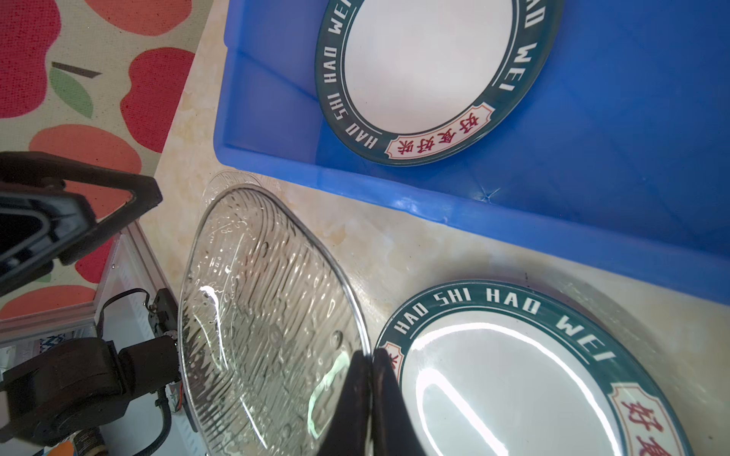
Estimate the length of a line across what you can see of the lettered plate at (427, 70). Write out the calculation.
Actual size ≈ 16.9 cm
Edges: (316, 82), (532, 82)
Size in pixels = 532 − 316 = 216 px
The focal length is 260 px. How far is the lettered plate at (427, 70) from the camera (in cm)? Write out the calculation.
Depth = focal length × actual size ÷ size in pixels = 260 × 16.9 ÷ 216 = 20.3 cm
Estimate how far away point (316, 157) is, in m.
0.259
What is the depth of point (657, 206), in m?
0.138
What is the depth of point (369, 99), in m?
0.217
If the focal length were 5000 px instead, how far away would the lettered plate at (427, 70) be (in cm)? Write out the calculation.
Depth = focal length × actual size ÷ size in pixels = 5000 × 16.9 ÷ 216 = 391.2 cm
